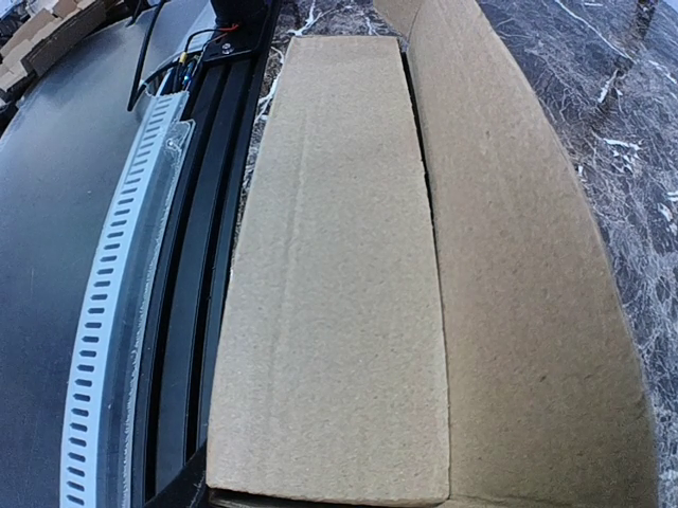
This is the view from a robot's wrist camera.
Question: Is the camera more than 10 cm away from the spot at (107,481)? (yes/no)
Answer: Yes

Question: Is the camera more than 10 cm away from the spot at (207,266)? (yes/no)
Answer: Yes

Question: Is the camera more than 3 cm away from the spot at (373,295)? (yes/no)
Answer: Yes

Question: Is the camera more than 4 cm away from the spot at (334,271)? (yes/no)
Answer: Yes

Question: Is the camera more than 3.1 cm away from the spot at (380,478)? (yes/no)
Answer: Yes

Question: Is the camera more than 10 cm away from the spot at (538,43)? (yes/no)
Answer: Yes

